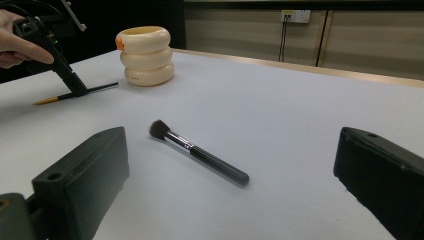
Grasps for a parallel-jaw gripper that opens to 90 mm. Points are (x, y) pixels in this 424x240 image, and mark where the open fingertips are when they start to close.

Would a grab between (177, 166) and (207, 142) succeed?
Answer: Yes

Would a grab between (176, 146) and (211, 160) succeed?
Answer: No

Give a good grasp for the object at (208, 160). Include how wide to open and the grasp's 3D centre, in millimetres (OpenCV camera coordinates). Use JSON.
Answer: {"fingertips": [[184, 161], [202, 146]], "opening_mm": 32, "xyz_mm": [-21, 40, 252]}

